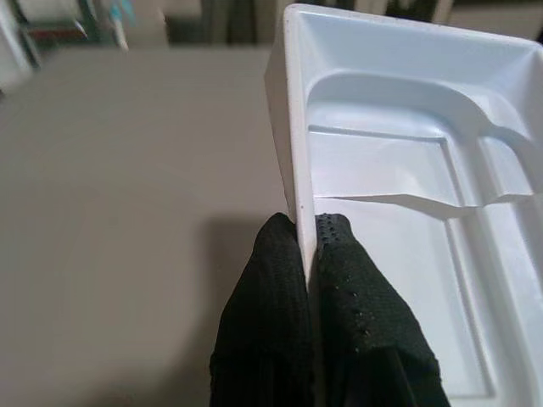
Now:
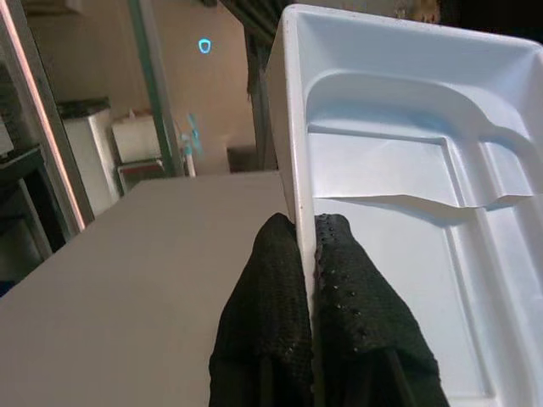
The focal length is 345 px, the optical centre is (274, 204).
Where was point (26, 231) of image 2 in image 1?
out of view
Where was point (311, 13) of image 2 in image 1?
moved
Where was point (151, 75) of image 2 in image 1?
out of view
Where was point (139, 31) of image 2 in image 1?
out of view
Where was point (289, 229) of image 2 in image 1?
on the gripper
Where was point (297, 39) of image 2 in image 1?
moved
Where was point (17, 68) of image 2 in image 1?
out of view
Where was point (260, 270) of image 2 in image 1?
on the gripper
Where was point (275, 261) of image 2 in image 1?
on the gripper
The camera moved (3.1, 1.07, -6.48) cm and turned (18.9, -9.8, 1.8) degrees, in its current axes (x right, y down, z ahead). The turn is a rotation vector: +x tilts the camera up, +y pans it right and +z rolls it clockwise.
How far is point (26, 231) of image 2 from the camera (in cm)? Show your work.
In image 1: out of view, so can't triangulate
Estimated depth ~ 112.2 cm
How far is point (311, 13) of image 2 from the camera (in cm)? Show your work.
In image 1: it moved, so can't triangulate
Estimated depth ~ 10.5 cm
